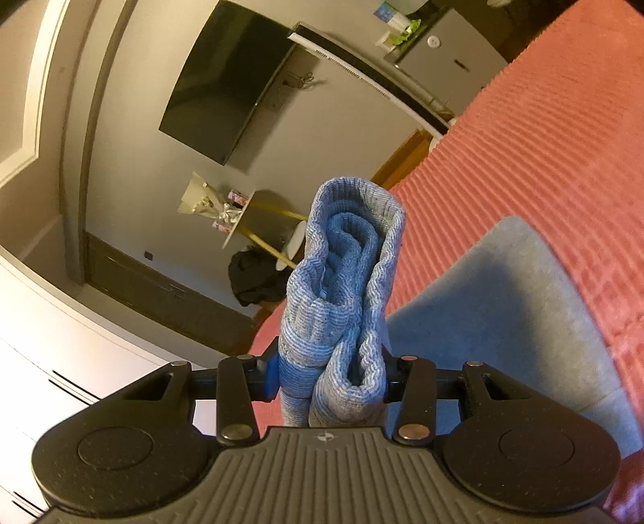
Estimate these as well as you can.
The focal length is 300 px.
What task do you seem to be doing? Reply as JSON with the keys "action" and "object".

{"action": "holding up or moving a soft item above a bed", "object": "folded or rolled blue knitted fabric"}

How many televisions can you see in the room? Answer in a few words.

Just one television.

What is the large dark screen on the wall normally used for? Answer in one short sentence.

It is normally used for watching shows and films.

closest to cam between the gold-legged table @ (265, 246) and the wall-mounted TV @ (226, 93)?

the wall-mounted TV

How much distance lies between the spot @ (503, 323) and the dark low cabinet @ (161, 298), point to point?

3.24 metres

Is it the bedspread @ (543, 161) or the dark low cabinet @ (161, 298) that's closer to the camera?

the bedspread

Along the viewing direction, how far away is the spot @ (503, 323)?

0.21 metres

